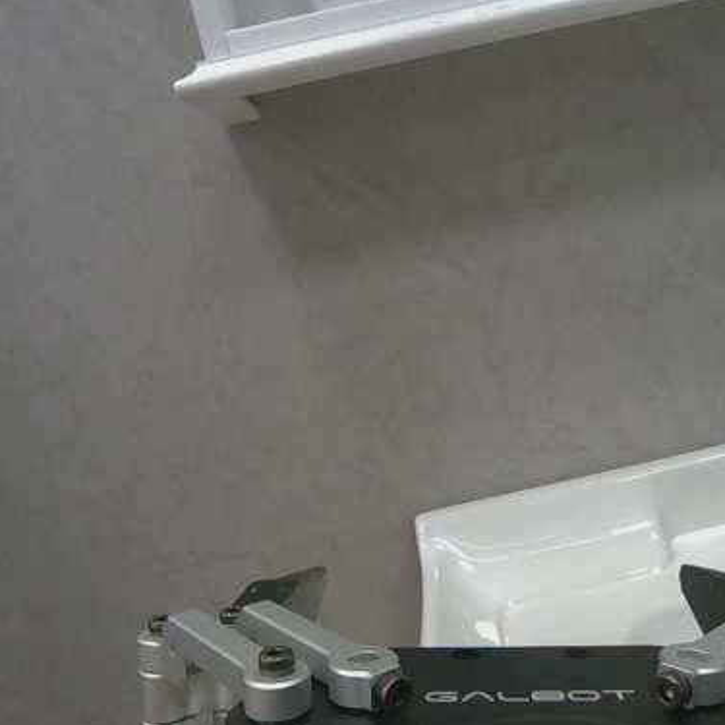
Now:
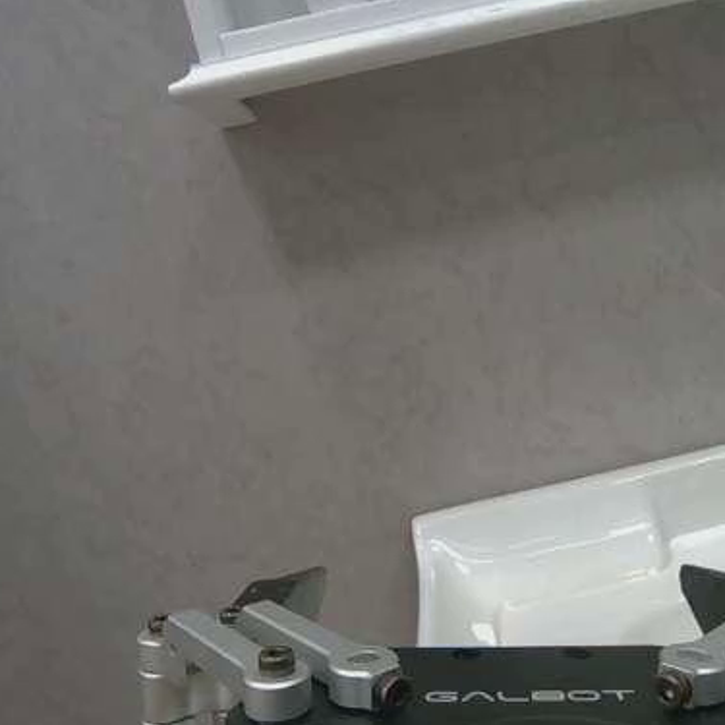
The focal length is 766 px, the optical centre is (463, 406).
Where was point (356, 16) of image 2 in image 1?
[361, 14]
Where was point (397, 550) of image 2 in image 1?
[400, 548]
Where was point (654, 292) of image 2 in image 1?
[658, 291]
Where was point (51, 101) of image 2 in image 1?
[55, 98]
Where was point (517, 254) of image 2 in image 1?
[520, 252]
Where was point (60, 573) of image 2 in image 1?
[63, 570]
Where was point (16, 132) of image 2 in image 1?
[20, 129]
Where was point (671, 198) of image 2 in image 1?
[675, 196]
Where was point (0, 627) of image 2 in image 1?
[3, 625]
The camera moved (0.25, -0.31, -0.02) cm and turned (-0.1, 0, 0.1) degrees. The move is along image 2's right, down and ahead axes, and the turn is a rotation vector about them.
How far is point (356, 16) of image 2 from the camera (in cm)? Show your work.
Same point in image 1: (361, 14)
Lens distortion: small
With the camera's turn undone = (361, 14) rotated by (0.1, 0, -0.1) degrees = (360, 12)
Shift in x = 360 - 356 = 4 px, too small to triangulate
Depth ≈ 51.6 cm
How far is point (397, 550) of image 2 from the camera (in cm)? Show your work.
Same point in image 1: (400, 548)
Lens distortion: small
With the camera's turn undone = (400, 548) rotated by (0.1, 0, -0.1) degrees = (400, 547)
Shift in x = 400 - 397 = 3 px, too small to triangulate
Depth ≈ 71.3 cm
